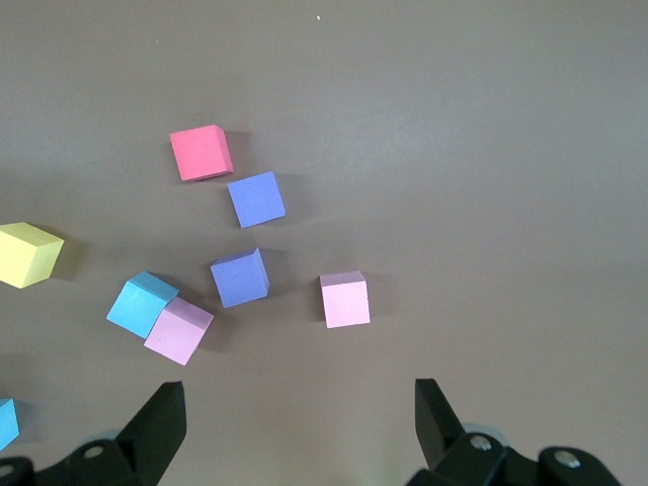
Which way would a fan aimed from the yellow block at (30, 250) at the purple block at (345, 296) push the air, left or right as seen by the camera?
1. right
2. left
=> 1.
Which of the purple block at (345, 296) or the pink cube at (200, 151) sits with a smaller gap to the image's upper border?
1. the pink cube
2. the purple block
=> 1.
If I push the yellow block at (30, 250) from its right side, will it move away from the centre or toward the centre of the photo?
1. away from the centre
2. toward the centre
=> 1.
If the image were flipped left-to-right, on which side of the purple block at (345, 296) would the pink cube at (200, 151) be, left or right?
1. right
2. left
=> 1.
